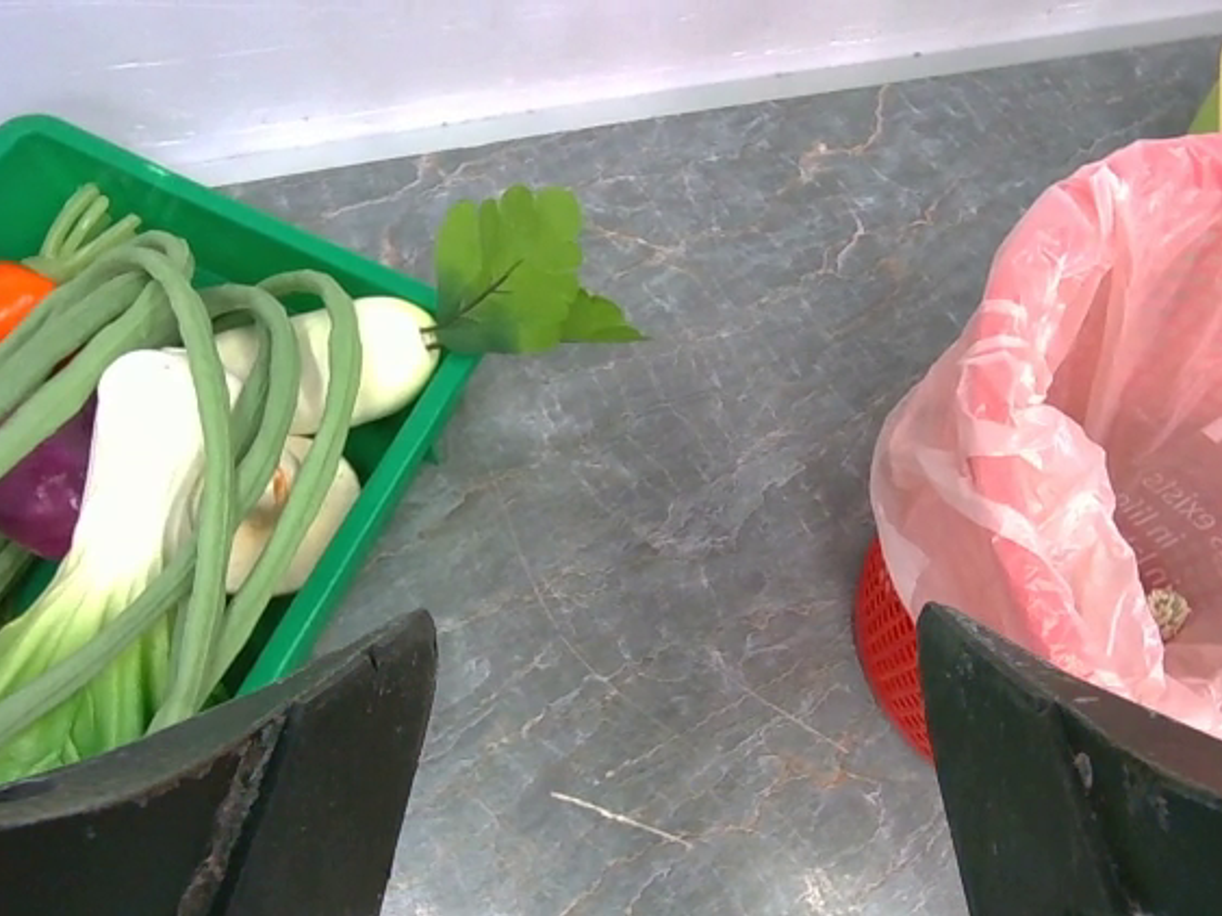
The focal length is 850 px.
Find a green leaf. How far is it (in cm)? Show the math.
Pixel: (506, 250)
Edges: (507, 189), (507, 352)
Span in the image = 352 − 189 = 163 px
Real span ≈ 6.7 cm
Distance from the camera = focal length × real span ÷ span in the image = 850 × 6.7 ÷ 163 = 34.9 cm
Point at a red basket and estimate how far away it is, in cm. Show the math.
Pixel: (886, 650)
Edges: (872, 544), (899, 729)
Span in the image = √((899 − 872)² + (729 − 544)²) = 187 px
Real span ≈ 9.1 cm
Distance from the camera = focal length × real span ÷ span in the image = 850 × 9.1 ÷ 187 = 41.4 cm
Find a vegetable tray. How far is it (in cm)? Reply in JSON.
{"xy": [37, 157], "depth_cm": 40.0}
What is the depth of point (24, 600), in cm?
37.7
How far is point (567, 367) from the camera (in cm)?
46.4
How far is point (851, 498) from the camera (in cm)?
46.4
